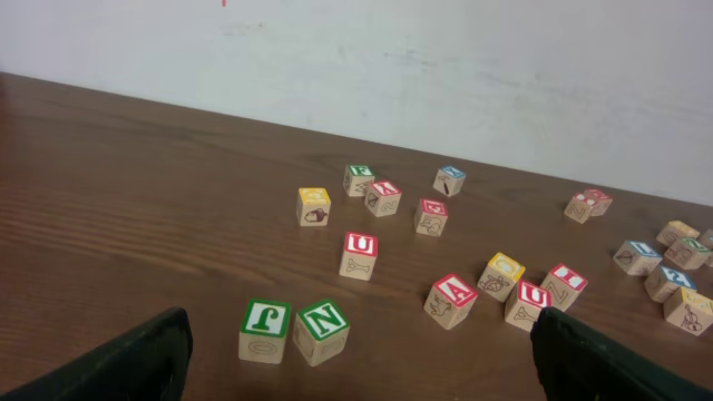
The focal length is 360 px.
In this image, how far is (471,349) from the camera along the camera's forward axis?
299 mm

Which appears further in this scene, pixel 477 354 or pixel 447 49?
pixel 447 49

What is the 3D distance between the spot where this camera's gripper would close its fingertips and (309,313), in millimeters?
175

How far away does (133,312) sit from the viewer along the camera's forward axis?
0.266 m

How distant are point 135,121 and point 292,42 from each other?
253 millimetres

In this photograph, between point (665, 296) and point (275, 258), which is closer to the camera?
point (275, 258)

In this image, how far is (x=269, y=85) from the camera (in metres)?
0.567

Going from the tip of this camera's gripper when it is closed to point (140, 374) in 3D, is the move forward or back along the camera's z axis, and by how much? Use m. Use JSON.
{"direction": "back", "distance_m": 0.019}

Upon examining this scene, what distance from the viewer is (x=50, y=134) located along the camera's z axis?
0.444 metres

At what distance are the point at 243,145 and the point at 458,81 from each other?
339mm

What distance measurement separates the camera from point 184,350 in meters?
0.093

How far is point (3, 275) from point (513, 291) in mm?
417

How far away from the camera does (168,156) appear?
1.488 feet

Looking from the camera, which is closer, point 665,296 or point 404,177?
point 665,296

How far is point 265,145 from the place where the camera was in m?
0.531

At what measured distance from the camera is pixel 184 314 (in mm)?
94

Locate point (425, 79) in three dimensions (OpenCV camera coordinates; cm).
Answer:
(10.2, -18.8, 55.9)

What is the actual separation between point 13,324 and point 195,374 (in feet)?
0.420

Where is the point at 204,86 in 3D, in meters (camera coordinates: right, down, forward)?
(-0.245, -0.181, 0.569)

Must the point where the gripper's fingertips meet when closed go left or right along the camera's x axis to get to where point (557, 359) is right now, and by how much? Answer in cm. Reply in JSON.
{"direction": "right", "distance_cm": 4.5}

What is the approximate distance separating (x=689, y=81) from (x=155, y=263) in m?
0.767

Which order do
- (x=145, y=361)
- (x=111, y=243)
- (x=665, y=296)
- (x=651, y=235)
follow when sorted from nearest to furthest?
(x=145, y=361) < (x=111, y=243) < (x=665, y=296) < (x=651, y=235)

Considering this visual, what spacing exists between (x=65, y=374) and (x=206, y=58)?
573mm

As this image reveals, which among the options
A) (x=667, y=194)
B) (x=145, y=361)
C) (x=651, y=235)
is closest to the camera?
(x=145, y=361)

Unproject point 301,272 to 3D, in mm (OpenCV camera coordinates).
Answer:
(-53, 66, 334)

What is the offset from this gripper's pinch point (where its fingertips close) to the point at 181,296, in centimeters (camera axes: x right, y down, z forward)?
(-14.1, 4.2, 19.1)

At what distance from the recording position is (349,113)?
0.590 metres
